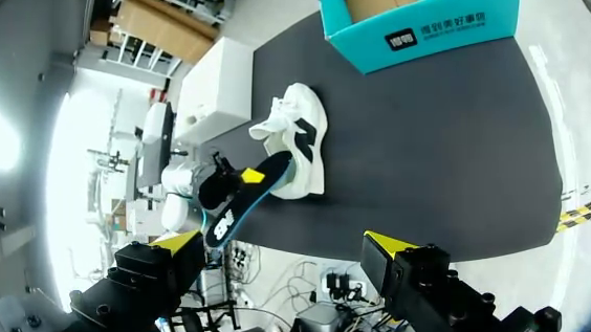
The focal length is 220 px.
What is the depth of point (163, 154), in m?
1.610
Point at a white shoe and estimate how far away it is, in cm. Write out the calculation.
Pixel: (296, 127)
Endpoints: (278, 98), (313, 193)
Span in the image = √((313 − 278)² + (193 − 98)²) = 101 px
Actual span ≈ 23.7 cm
Distance from the camera = focal length × actual span / span in the image = 220 × 23.7 / 101 = 51.6 cm
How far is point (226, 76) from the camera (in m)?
0.685
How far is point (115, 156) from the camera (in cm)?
141.6
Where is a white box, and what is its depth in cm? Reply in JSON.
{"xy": [216, 90], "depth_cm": 65.2}
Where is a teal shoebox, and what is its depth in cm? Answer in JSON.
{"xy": [386, 17], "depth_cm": 28.1}
